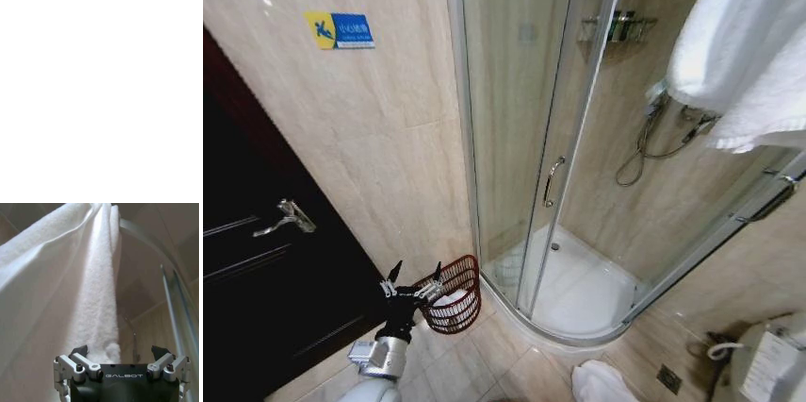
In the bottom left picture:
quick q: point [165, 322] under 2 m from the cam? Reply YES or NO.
YES
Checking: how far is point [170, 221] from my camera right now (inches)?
31.7 in
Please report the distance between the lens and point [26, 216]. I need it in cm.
103.2 cm
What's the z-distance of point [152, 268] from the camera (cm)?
98.9 cm
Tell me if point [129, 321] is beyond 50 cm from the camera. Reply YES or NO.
YES
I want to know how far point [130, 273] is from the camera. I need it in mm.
1056 mm
